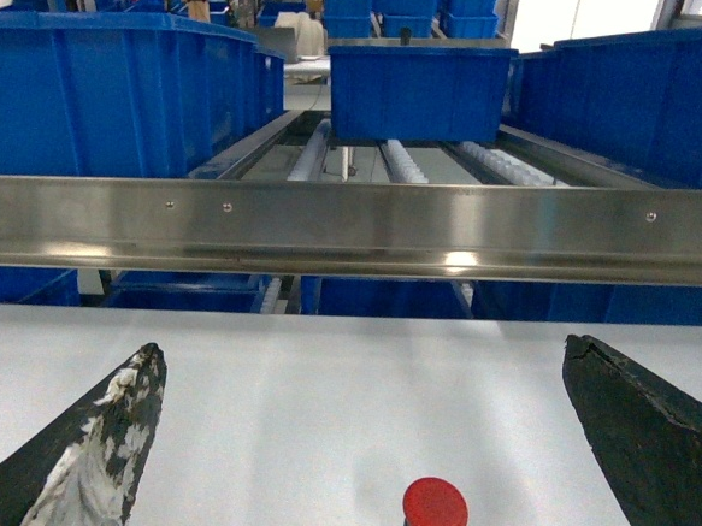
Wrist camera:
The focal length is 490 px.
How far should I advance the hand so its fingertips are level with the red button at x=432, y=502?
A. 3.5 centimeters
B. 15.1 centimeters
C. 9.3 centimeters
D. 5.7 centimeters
C. 9.3 centimeters
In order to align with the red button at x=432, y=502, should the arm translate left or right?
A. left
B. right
B. right
